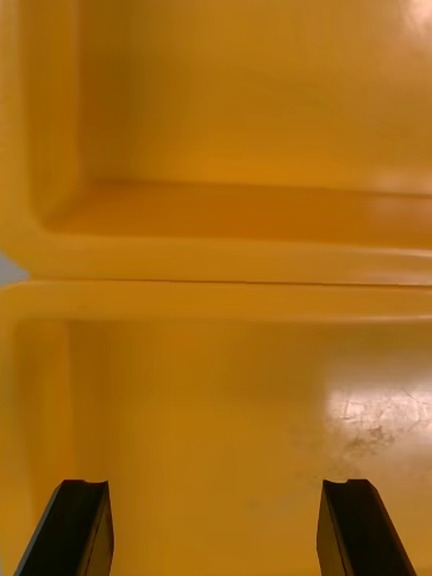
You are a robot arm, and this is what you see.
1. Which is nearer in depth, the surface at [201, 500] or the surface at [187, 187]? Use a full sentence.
In the comparison between the surface at [201, 500] and the surface at [187, 187], the closer to the camera is the surface at [187, 187].
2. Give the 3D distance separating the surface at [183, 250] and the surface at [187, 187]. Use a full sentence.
The Euclidean distance from the surface at [183, 250] to the surface at [187, 187] measures 6.3 cm.
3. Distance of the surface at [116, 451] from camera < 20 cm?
no
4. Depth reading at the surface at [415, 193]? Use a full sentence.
The surface at [415, 193] appears at a camera distance of 22.2 cm.
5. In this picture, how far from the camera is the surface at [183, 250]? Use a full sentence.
Along the camera's viewing axis, the surface at [183, 250] is 15.6 cm out.
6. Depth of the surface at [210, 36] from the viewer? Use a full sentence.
The camera sees the surface at [210, 36] at a depth of 18.6 cm.
